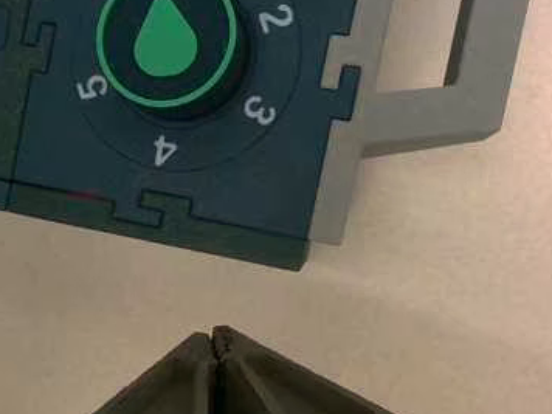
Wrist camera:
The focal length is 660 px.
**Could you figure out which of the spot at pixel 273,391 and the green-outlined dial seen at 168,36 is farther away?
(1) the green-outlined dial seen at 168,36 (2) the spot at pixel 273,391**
1

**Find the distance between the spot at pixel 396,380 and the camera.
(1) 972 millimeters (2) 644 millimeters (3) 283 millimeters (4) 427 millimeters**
3

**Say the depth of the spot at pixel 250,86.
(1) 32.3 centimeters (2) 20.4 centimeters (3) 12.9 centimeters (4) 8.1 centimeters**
2

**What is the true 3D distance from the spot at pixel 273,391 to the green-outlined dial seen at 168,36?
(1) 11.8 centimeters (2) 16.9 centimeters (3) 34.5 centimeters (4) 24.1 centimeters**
1

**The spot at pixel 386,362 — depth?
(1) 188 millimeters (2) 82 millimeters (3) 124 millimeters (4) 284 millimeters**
4

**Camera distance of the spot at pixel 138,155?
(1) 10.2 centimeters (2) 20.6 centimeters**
2

